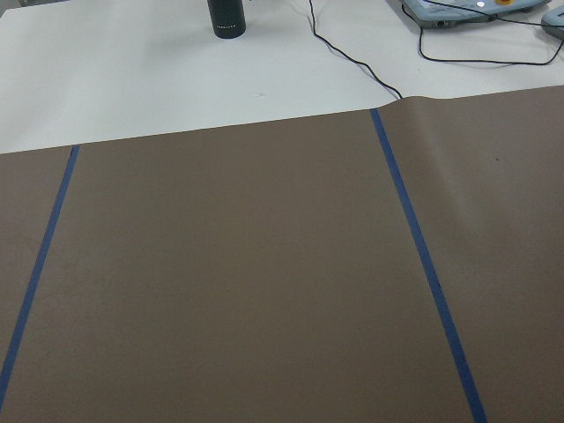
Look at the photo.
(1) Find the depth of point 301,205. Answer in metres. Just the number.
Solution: 0.459
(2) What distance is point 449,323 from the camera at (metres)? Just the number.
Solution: 0.367
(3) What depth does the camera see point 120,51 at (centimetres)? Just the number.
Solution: 87.7
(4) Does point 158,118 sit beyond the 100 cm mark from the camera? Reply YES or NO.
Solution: NO.
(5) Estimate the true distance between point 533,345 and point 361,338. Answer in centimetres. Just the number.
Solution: 14.5
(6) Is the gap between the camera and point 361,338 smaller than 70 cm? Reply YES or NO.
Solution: YES.
